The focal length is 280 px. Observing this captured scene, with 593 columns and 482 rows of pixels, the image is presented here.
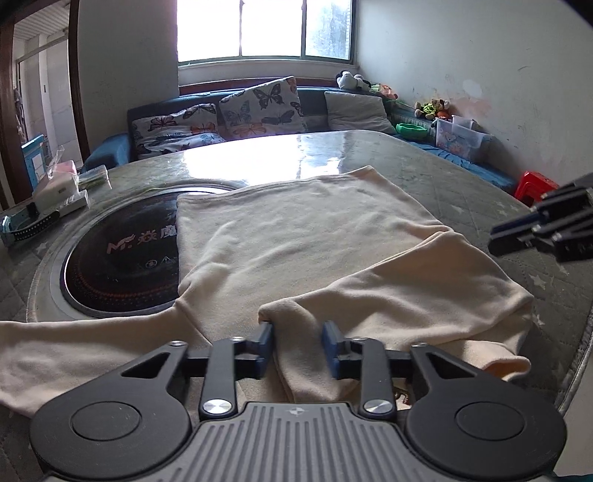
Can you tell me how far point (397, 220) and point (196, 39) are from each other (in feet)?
9.430

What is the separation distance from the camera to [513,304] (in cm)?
16.4

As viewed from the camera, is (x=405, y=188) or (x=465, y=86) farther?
(x=465, y=86)

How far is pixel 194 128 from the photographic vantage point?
1.606 metres

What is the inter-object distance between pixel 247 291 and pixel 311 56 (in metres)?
3.218

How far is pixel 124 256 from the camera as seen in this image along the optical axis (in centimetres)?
25.0

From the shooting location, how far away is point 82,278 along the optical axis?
0.722ft

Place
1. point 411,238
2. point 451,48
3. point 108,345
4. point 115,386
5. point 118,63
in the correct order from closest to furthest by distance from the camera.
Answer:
point 115,386 → point 108,345 → point 411,238 → point 118,63 → point 451,48

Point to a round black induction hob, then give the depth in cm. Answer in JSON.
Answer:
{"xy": [118, 259], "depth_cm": 24.5}

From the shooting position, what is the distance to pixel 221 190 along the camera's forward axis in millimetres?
364

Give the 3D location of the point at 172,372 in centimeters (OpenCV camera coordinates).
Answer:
(-3.9, 3.5, 7.5)

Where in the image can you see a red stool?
[534, 185]

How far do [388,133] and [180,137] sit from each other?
161.7cm

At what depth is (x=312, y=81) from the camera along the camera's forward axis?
2278 millimetres

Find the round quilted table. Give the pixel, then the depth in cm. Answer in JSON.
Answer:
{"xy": [463, 193], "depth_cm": 38.9}

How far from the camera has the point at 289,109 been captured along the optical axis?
1835 mm

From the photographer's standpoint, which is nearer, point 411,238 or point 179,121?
point 411,238

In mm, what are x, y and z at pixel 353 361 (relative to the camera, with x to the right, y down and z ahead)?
(21, 39, 100)

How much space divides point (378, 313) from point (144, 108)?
6.748 ft

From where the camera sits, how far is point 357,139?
0.609 meters
